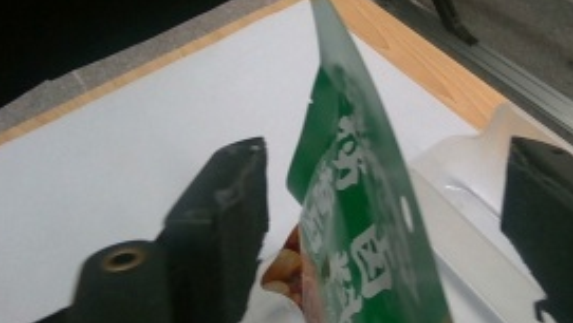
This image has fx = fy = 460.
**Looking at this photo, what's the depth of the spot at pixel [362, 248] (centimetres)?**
12.4

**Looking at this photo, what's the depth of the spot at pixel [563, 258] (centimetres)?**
7.3

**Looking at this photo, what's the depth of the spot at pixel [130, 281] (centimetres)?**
6.3

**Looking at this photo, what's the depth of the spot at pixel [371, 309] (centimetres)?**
13.6

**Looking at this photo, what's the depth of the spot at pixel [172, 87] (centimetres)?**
44.6

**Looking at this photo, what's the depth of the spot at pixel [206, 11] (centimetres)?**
137.3

